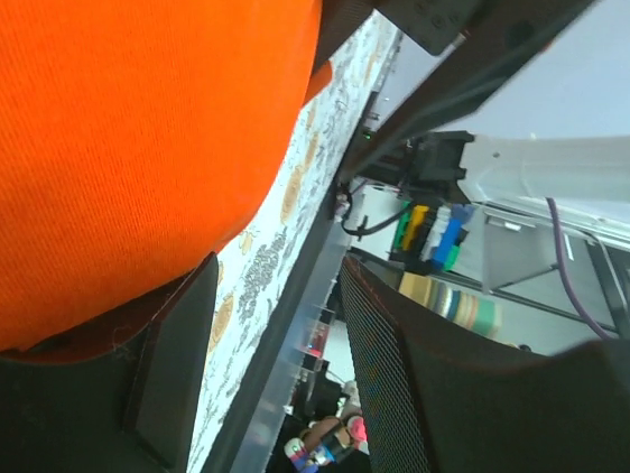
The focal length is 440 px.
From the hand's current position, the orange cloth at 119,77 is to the left.
